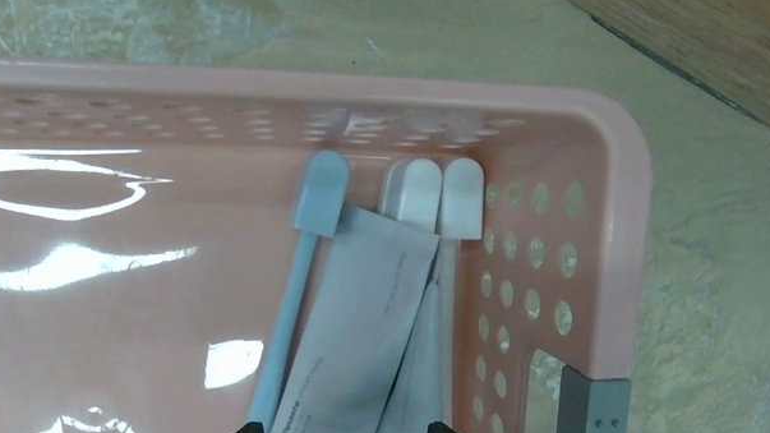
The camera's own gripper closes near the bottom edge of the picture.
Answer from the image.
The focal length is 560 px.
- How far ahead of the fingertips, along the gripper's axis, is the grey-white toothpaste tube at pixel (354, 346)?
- Close to 1.4 inches.
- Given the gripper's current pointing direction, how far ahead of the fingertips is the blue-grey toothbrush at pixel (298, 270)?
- The blue-grey toothbrush at pixel (298, 270) is 2.5 inches ahead.
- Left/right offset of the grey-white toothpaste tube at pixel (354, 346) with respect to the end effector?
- 0.1 inches to the right, roughly.
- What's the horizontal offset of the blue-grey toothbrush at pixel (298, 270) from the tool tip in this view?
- My estimate is 0.7 inches to the left.
